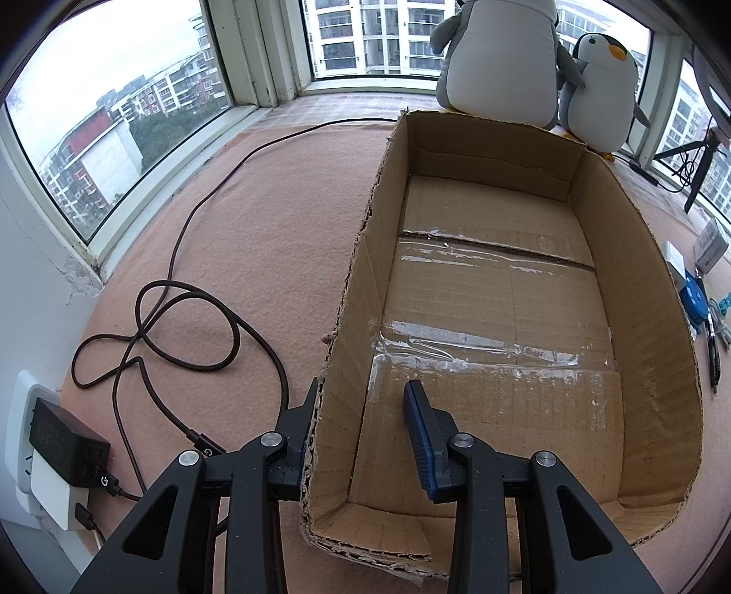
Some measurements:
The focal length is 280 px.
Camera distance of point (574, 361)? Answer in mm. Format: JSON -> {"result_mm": 130}
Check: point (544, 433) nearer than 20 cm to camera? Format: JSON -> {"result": true}
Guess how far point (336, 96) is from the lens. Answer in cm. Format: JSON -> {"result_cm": 38.7}
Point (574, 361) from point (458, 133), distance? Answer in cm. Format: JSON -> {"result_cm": 18.5}
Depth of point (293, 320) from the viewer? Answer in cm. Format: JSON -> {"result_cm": 16.3}
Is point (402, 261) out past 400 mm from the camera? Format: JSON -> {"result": false}
